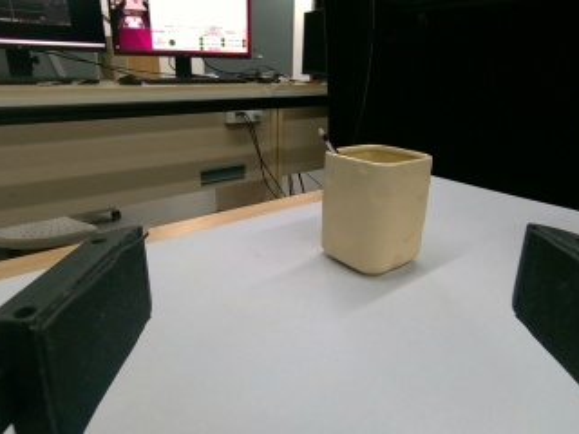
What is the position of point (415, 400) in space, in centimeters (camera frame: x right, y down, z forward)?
(7.5, 11.0, 23.4)

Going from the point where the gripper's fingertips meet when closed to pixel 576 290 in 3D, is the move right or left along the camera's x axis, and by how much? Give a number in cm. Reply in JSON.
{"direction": "right", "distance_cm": 4.5}

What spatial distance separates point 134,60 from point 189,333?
1877 millimetres

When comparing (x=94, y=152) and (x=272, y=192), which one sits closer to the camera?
(x=94, y=152)

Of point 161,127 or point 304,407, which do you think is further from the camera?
point 161,127

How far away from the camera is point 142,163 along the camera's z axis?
56.74 inches

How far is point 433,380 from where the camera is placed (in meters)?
0.249

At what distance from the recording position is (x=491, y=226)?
0.496m

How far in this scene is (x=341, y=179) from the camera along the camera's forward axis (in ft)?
1.188

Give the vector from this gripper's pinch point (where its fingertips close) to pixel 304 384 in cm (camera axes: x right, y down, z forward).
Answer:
(0.0, 9.8, 13.2)

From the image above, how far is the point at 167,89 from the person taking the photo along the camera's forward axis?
1.364 m

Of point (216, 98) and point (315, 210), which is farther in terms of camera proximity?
point (216, 98)

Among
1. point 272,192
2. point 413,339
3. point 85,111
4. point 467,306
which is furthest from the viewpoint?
point 272,192

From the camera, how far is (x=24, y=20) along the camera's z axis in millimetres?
1402

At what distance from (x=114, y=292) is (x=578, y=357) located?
0.090 metres

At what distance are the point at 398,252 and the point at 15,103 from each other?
1202 millimetres

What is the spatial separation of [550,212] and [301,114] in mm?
1279

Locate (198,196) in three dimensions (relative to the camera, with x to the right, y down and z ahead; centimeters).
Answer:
(-57.0, -13.0, 244.5)

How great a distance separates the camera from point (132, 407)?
0.226m

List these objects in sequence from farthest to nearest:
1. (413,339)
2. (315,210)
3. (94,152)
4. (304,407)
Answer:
(94,152)
(315,210)
(413,339)
(304,407)

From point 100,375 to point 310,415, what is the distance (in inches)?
7.06

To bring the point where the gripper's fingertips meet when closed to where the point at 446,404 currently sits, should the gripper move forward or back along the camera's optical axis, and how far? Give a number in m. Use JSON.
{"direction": "forward", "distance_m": 0.119}

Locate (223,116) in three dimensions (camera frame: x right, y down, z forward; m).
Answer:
(-0.262, -0.398, 1.554)

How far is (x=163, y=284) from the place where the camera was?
0.357 metres

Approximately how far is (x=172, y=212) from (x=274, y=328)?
2.071 m

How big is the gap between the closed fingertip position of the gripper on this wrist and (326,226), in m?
0.281

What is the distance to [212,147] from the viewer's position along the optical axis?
1.575 metres
